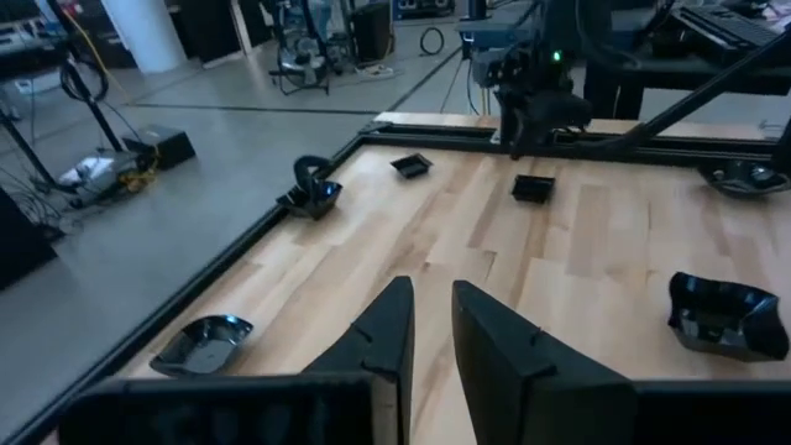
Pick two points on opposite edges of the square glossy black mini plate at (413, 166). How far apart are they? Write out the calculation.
Real span ≈ 6.0 cm
Opposite edges: (398, 171), (429, 160)
Span in pixels = √((429 - 398)² + (171 - 160)²) = 33 px
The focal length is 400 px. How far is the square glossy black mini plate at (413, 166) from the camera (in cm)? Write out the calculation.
Depth = focal length · real span / span in pixels = 400 · 6.0 / 33 = 72.7 cm
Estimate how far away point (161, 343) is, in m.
0.48
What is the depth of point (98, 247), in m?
2.30
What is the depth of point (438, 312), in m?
0.47
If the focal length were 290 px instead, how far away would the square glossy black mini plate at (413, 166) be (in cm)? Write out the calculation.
Depth = focal length · real span / span in pixels = 290 · 6.0 / 33 = 52.7 cm
